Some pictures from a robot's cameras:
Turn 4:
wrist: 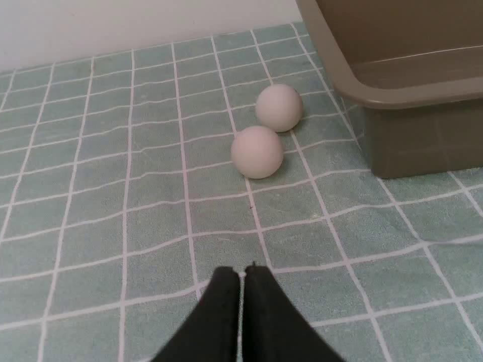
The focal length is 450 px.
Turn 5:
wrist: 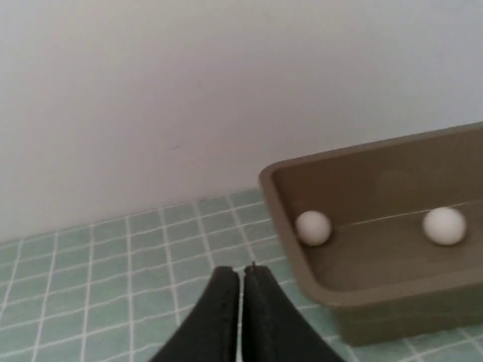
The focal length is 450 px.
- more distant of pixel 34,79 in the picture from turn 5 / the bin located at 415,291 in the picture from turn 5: Pixel 34,79 in the picture from turn 5.
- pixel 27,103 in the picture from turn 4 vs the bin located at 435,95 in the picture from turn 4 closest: The bin located at 435,95 in the picture from turn 4.
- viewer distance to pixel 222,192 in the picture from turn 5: 25.6 inches.
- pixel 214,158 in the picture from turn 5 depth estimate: 24.4 inches.
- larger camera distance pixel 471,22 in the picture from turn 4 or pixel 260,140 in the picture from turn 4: Pixel 471,22 in the picture from turn 4.
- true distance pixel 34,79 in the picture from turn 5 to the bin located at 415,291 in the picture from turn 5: 17.8 inches.
